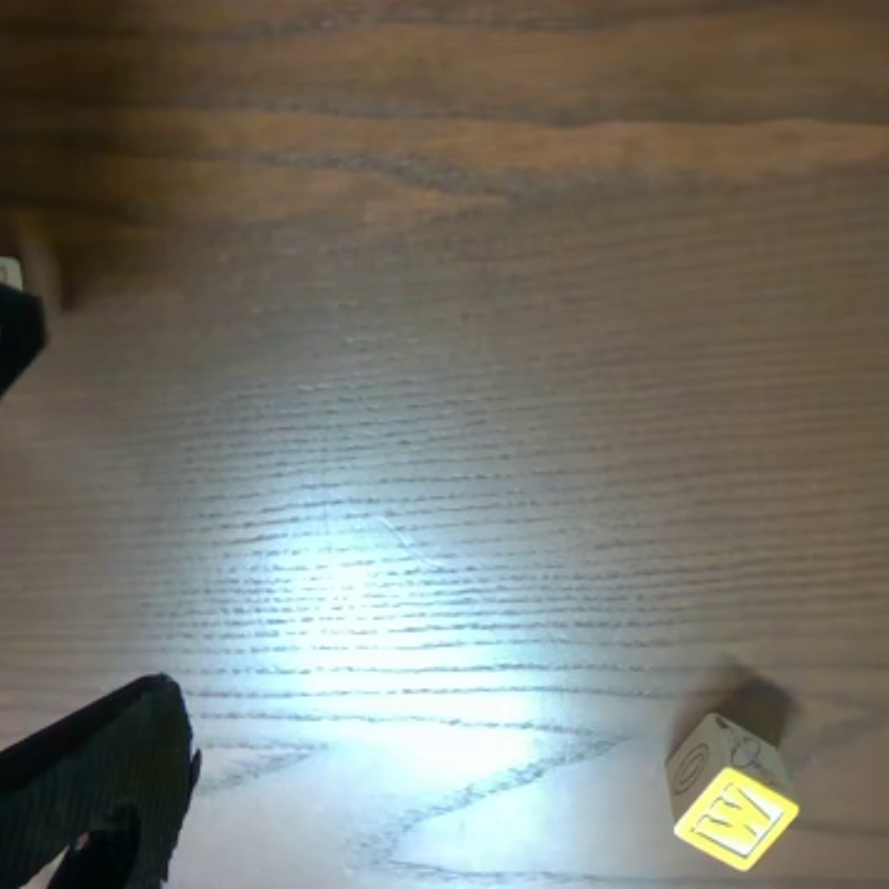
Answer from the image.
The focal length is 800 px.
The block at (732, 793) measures 4 centimetres across.
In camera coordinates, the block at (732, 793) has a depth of 25 centimetres.
